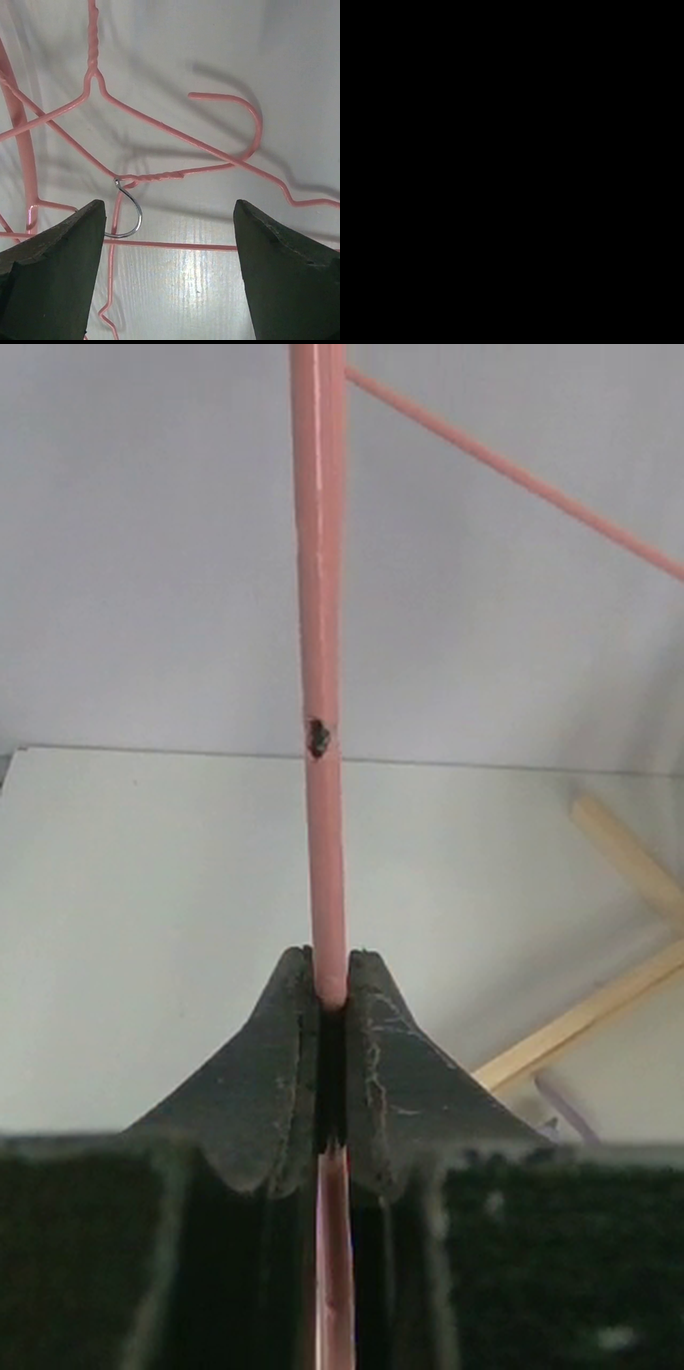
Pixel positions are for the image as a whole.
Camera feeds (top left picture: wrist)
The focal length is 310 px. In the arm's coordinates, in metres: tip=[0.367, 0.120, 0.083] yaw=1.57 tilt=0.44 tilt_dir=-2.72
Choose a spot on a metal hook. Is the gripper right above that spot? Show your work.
Metal hook: at (139, 212)
Where the gripper would land: (189, 145)
Error right in the picture ≈ -0.037 m
Error up in the picture ≈ -0.060 m
Picture right, in the arm's axes = (cos(yaw), sin(yaw)) = (cos(1.57), sin(1.57)) = (0.001, 1.000)
Picture up, in the arm's axes = (-sin(yaw), cos(yaw)) = (-1.000, 0.001)
Move = error right × picture right + error up × picture up = -0.037 × (0.001, 1.000) + (-0.060) × (-1.000, 0.001) = (0.060, -0.037) m
New position = tip + move = (0.367, 0.120) + (0.060, -0.037) = (0.427, 0.083) m
Length of the move = √(0.060² + (-0.037)²) = 0.070 m
Lined up (within 0.02 m)? 0.070 ≥ 0.02, so no
